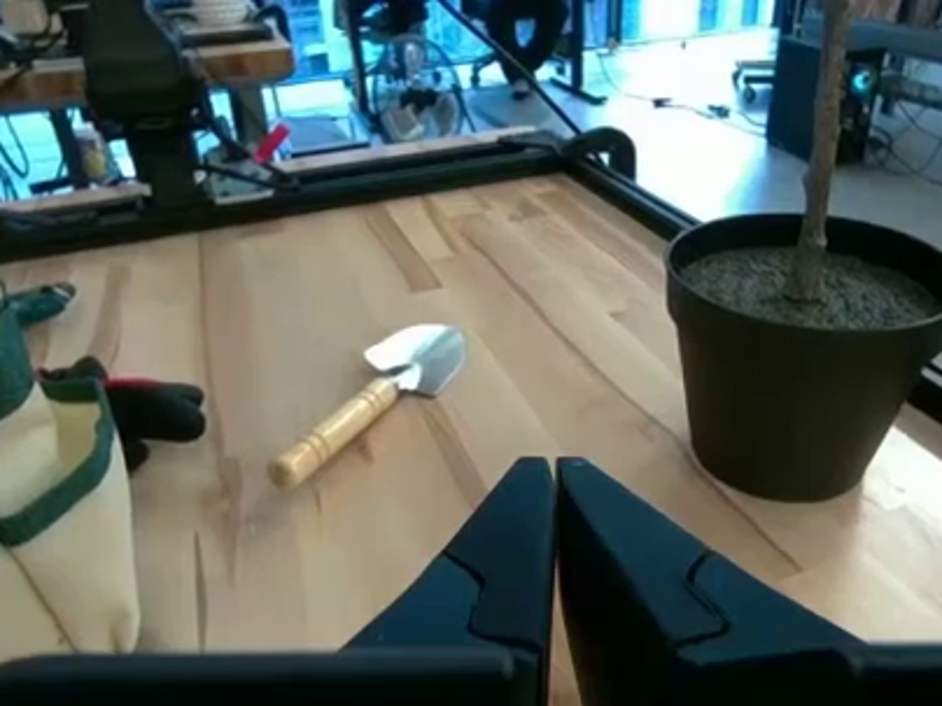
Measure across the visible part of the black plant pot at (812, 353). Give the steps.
True size ≈ 9.7 cm
Edges: (682, 357), (931, 357)
Size in pixels = 931 - 682 = 249 px
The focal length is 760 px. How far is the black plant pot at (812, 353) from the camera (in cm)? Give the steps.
Depth = focal length * true size / size in pixels = 760 * 9.7 / 249 = 29.6 cm
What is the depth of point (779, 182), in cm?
307.8
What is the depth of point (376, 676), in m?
0.035
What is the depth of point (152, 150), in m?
0.628
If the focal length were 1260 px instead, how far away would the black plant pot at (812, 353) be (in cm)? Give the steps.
Depth = focal length * true size / size in pixels = 1260 * 9.7 / 249 = 49.1 cm
